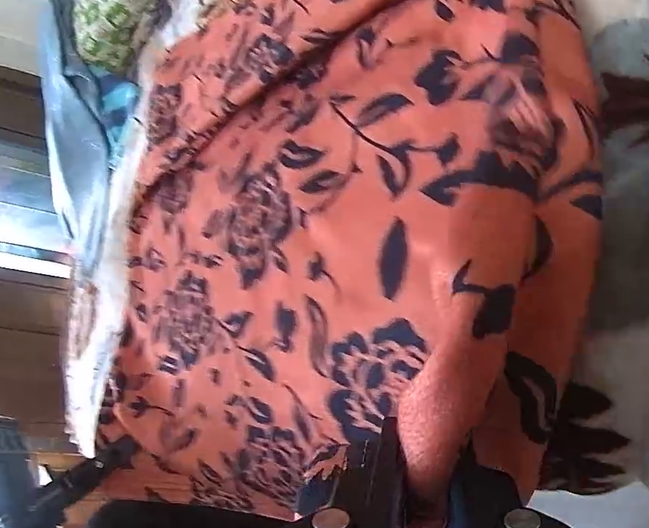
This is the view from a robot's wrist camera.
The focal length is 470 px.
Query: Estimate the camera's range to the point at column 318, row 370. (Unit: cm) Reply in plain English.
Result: The point at column 318, row 370 has a depth from the camera of 21.4cm.
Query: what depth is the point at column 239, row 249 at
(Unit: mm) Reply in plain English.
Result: The distance between the lens and the point at column 239, row 249 is 286mm.
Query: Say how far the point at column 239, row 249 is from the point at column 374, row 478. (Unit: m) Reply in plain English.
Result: As the crow flies, the point at column 239, row 249 to the point at column 374, row 478 is 0.212m.
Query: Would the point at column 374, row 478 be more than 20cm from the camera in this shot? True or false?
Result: false
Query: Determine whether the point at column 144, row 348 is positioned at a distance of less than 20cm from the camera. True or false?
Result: false
